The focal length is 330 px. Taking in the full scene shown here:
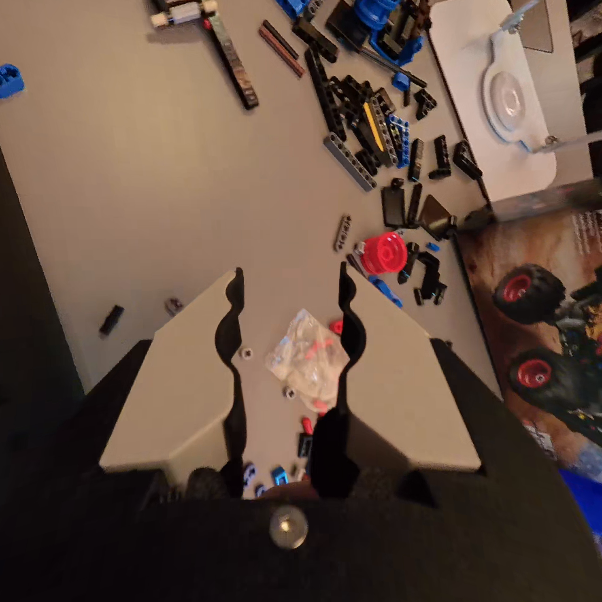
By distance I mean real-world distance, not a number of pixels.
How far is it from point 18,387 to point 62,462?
0.351ft

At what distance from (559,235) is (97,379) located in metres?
0.323

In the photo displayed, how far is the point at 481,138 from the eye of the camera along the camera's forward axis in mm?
347

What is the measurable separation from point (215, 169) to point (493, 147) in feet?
1.032

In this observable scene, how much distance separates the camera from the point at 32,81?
15.7 centimetres

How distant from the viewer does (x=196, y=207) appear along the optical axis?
0.197 m

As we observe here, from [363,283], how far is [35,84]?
7.42 inches

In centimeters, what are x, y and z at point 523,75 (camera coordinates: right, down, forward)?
(26.0, -26.7, 39.2)

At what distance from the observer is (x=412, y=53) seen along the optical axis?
0.277 metres

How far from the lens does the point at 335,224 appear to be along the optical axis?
0.250 m

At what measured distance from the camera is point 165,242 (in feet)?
0.612

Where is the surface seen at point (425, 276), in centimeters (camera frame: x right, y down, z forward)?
(11.1, -2.3, 29.7)

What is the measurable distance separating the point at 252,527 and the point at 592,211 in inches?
11.42

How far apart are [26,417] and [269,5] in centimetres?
28.8

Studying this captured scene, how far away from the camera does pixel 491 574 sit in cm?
4.6

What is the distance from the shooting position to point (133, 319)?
0.177 m

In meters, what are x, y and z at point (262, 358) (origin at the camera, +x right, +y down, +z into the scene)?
(-0.027, 0.037, 0.215)

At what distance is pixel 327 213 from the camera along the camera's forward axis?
247mm
